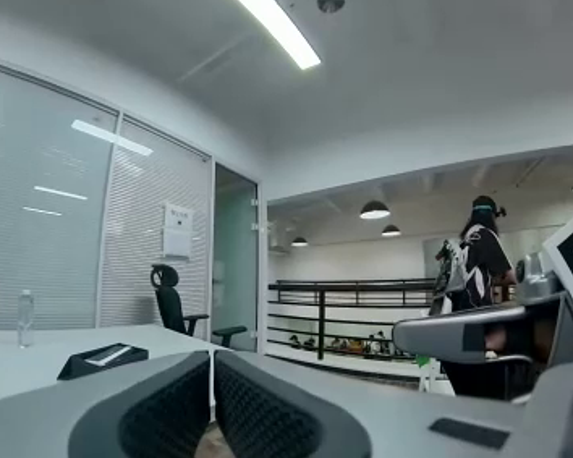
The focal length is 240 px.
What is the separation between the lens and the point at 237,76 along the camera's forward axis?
2753 millimetres

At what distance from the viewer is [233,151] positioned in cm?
285.6

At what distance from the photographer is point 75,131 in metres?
1.20

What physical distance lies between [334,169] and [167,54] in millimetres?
2262

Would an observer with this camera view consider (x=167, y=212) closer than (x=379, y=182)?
Yes

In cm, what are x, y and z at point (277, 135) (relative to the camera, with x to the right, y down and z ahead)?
(-8.5, -135.5, 347.0)

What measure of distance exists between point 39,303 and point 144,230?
93.4cm

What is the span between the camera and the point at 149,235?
66.92 inches

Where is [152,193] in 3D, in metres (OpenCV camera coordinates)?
(-1.072, -0.306, 1.774)

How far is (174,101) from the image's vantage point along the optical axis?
6.876 feet

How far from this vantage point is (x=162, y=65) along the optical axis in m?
1.99

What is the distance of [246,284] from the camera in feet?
9.83

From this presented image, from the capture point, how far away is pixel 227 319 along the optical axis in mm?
2923

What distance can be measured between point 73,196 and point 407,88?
3.43 m

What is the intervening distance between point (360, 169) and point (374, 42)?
1495 mm

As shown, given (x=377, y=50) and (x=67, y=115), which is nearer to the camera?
(x=67, y=115)

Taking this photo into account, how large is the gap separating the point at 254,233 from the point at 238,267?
0.48 metres

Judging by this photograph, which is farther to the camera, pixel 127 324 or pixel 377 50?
pixel 377 50

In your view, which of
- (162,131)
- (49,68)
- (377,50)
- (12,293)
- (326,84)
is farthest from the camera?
(326,84)

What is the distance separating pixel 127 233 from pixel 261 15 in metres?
1.89

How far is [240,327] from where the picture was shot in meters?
1.55

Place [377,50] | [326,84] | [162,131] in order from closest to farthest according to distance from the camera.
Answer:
[162,131] < [377,50] < [326,84]

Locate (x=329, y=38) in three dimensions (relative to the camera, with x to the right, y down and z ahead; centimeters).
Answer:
(60.5, -210.2, 243.6)
